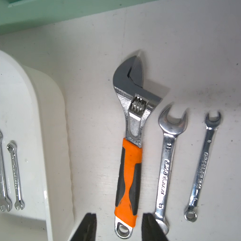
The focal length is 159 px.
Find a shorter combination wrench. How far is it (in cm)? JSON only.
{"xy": [203, 167], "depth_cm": 17.2}
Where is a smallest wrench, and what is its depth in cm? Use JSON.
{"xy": [15, 176], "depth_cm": 23.3}
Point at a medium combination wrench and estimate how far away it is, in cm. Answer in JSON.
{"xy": [166, 162], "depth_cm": 17.9}
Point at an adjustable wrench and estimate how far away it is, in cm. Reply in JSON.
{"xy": [129, 167], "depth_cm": 17.9}
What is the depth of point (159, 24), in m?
0.159
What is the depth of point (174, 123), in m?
0.170
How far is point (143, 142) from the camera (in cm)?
18.3
